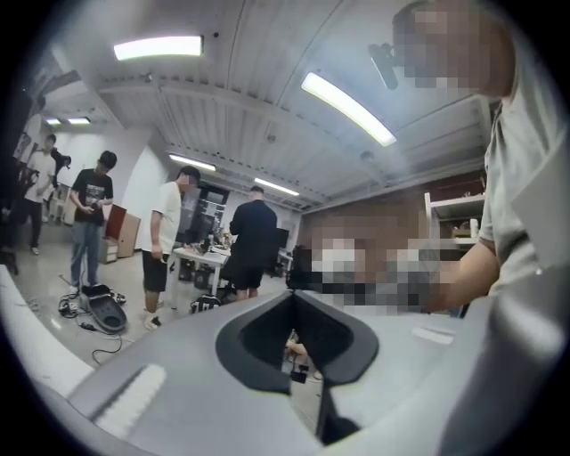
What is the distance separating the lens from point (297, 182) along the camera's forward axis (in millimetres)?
3689

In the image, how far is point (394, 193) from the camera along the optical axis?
2214 millimetres

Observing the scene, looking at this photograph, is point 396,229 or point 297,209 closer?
point 396,229

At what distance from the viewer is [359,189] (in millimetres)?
3242

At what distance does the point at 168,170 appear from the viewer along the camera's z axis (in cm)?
292.8

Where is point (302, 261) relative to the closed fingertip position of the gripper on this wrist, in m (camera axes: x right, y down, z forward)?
(0.326, 0.771, 2.969)

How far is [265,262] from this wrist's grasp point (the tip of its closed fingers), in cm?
133.2

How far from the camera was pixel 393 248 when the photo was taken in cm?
205.3

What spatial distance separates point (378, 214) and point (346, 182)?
1.12 metres

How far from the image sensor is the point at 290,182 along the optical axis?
3.77 metres

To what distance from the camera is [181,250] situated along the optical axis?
52.92 inches

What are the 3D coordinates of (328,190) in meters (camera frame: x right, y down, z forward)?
(1.169, -1.062, 3.754)

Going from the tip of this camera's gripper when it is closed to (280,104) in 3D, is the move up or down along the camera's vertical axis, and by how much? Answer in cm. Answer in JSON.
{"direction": "up", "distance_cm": 172.0}

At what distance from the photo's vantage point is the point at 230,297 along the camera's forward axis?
2.10m

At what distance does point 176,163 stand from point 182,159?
1263 mm

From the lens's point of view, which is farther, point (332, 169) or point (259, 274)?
point (332, 169)

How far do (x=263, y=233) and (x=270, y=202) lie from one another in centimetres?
393.5

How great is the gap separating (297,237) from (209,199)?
3.78 meters

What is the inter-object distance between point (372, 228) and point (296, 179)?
2.29m

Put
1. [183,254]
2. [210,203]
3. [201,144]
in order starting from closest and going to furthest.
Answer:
[183,254]
[201,144]
[210,203]

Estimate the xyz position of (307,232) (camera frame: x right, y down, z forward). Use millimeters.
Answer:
(750, 215, 5089)

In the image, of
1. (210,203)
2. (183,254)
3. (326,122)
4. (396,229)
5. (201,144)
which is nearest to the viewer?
(183,254)

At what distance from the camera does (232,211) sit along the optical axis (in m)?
4.76

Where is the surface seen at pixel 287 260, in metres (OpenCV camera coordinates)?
(-0.033, 1.227, 4.717)

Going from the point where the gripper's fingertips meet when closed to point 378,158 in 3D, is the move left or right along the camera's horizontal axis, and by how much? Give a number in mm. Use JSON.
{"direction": "right", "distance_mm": 1600}

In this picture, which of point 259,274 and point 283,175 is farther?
point 283,175

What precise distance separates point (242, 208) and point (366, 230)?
261.1 centimetres
